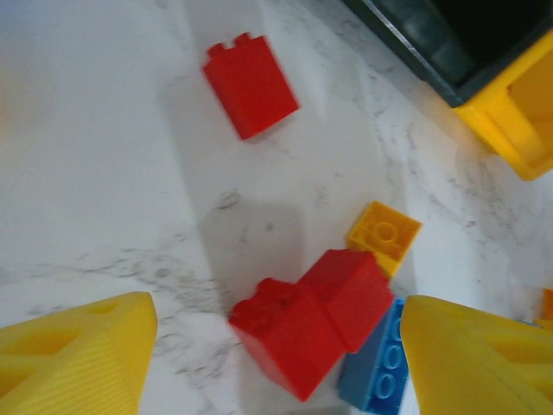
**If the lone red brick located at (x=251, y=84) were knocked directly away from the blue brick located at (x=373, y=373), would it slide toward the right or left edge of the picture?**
Left.

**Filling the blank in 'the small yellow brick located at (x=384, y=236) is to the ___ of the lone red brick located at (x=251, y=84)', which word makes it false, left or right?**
Left.

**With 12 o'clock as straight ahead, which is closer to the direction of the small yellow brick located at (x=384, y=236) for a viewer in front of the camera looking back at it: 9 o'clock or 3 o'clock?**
9 o'clock.

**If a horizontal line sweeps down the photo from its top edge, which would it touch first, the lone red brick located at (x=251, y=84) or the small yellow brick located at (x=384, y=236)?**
The lone red brick.

